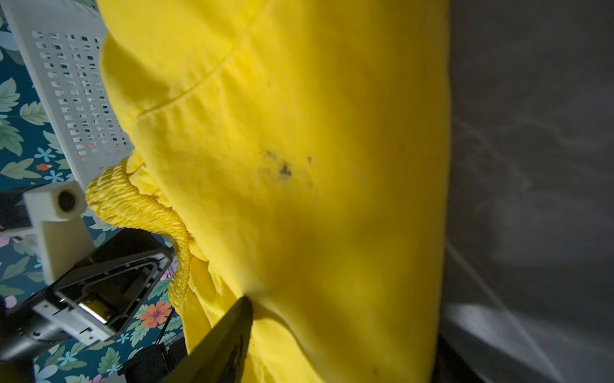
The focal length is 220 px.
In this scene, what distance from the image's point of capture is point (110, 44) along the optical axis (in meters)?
0.08

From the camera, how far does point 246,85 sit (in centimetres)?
5.9

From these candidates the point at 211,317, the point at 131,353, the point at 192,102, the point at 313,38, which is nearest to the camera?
the point at 313,38

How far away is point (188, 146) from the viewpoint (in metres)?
0.07

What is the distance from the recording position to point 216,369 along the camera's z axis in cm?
6.4

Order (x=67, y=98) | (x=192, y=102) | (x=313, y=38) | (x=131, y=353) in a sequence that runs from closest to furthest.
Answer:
(x=313, y=38)
(x=192, y=102)
(x=67, y=98)
(x=131, y=353)

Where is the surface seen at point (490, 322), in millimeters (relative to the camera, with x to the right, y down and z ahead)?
(57, 44, 72)

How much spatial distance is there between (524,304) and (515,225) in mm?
24

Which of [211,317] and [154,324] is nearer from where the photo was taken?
[211,317]

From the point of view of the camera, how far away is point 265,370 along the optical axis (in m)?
0.11

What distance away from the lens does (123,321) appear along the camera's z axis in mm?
198

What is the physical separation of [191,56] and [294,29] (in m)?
0.04

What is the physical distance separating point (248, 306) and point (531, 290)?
9.3 centimetres

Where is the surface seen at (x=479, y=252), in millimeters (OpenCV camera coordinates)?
(51, 20, 69)

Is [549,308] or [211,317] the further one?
[211,317]

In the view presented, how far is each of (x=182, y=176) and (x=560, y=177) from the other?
11.1 cm

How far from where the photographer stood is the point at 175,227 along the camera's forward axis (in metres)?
0.16

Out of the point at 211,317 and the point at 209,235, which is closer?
the point at 209,235

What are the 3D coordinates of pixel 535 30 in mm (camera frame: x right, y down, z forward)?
(48, -33, 48)

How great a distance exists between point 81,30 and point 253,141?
0.58m

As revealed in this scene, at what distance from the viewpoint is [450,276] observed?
0.253ft

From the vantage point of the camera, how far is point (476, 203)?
0.07 meters

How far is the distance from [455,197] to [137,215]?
20.3 cm
